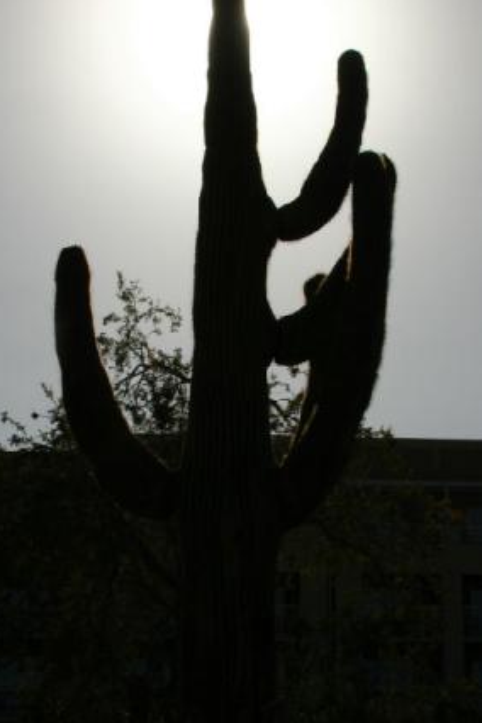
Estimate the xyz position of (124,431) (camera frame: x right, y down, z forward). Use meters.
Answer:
(-0.87, 0.53, 12.13)

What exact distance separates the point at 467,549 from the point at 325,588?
6788 millimetres

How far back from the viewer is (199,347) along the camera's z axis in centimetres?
1211

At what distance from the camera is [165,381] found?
24927 mm

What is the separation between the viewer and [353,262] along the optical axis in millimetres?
11771

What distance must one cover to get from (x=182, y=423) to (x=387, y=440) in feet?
11.7

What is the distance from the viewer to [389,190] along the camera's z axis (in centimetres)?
1199

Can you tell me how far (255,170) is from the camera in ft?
41.7

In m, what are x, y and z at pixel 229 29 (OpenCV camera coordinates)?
(-0.09, -2.61, 12.87)

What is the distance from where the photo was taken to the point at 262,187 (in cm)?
1281

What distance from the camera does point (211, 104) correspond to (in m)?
12.8

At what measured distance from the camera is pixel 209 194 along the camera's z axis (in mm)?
12525

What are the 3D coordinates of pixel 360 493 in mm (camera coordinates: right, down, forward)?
(1852, 2035, 25150)

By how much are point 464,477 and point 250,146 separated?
132 feet

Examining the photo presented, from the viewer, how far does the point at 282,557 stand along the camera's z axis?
26.1 metres
